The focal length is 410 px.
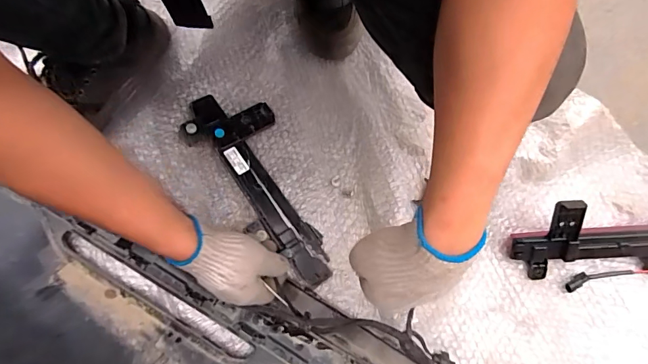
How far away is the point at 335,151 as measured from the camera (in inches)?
23.33

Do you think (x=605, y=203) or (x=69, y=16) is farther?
(x=605, y=203)

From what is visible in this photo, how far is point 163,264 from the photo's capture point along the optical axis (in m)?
0.554

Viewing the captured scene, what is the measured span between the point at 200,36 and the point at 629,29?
0.667 m

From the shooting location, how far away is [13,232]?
22.14 inches

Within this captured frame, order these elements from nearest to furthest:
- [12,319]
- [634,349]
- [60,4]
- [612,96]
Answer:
[60,4] < [12,319] < [634,349] < [612,96]

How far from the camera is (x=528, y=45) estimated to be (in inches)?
9.77

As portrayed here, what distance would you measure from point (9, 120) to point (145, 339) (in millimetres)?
332

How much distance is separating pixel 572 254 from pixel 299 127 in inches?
15.95

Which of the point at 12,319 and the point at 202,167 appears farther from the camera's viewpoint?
the point at 202,167

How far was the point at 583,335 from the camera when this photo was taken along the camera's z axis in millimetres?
530

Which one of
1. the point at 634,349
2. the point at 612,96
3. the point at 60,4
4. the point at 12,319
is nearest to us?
the point at 60,4

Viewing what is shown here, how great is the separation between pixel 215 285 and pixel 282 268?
0.284 ft

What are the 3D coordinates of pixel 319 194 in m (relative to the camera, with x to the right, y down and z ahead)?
(-0.006, 0.016, 0.577)

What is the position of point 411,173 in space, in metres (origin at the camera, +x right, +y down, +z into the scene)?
(0.125, -0.013, 0.576)

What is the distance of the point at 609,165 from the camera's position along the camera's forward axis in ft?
1.872

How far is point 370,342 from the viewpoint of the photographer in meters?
0.521

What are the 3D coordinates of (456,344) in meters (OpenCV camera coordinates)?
(0.174, 0.212, 0.535)

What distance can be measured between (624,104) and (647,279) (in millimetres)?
252

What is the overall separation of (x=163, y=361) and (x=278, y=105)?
0.363m

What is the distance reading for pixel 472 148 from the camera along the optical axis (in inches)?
10.47

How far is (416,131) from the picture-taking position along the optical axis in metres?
0.589
